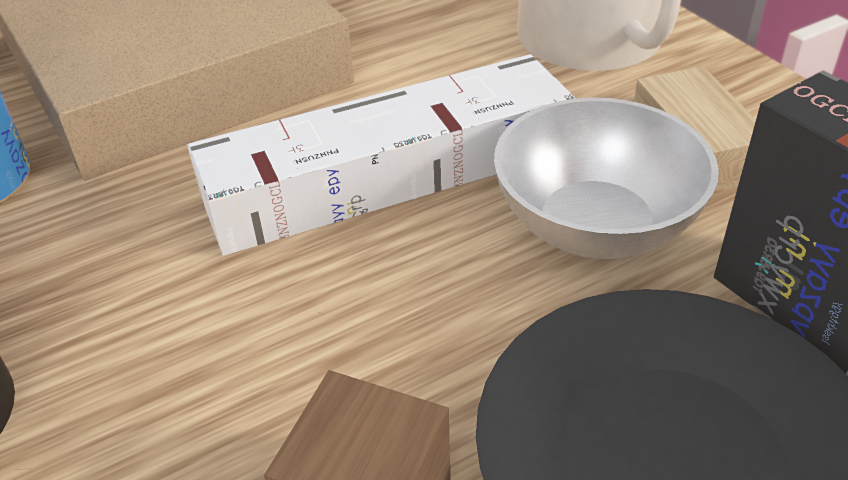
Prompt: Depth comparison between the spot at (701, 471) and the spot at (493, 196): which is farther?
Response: the spot at (493, 196)

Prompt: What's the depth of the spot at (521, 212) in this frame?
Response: 38.3 centimetres

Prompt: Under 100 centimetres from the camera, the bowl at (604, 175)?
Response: yes

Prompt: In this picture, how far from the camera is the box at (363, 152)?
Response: 41.2 centimetres

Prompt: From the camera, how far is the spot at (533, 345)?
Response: 34.9 centimetres

